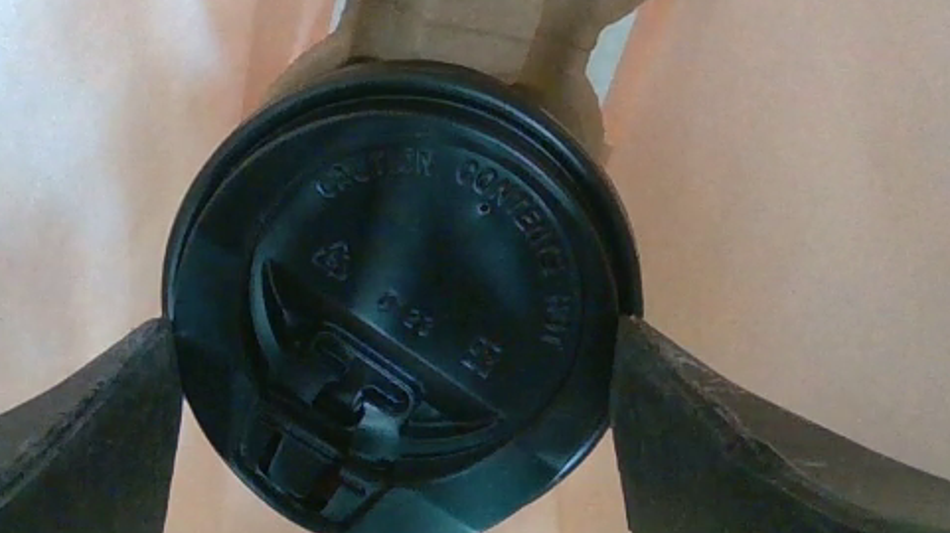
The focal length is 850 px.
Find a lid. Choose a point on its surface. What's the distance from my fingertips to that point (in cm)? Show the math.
Where the fingertips would meet: pixel (400, 339), depth ≈ 14.9 cm
Lid: pixel (401, 259), depth ≈ 14.4 cm
Ahead = object depth − fingertip depth = 14.4 − 14.9 = -0.5 cm
Right of the fingertips ≈ 0.0 cm
Down from the fingertips ≈ -1.4 cm
Distance = √(ahead² + right² + down²) = √((-0.5)² + 0.0² + (-1.4)²) = 1.5 cm
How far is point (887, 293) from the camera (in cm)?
24.8
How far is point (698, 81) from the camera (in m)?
0.27
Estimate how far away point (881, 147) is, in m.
0.26
